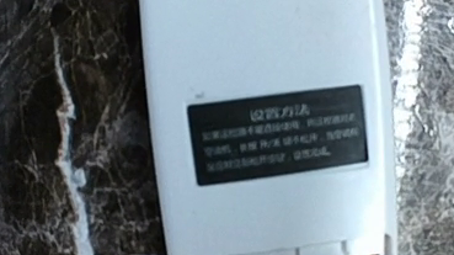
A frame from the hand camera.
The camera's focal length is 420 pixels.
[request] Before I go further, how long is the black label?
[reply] roughly 0.036 metres
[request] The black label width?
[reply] roughly 0.016 metres
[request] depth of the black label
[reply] roughly 0.087 metres
